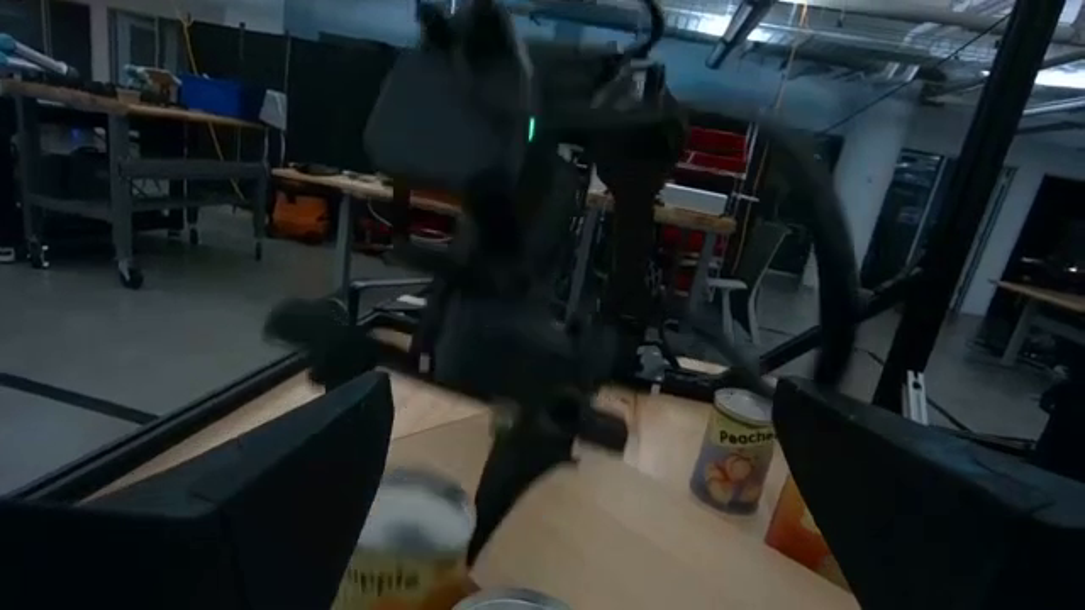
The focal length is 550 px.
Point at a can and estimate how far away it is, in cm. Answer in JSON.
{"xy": [729, 475], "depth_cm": 51.6}
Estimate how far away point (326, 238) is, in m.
4.64
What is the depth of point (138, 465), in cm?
41.2
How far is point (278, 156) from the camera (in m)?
3.94
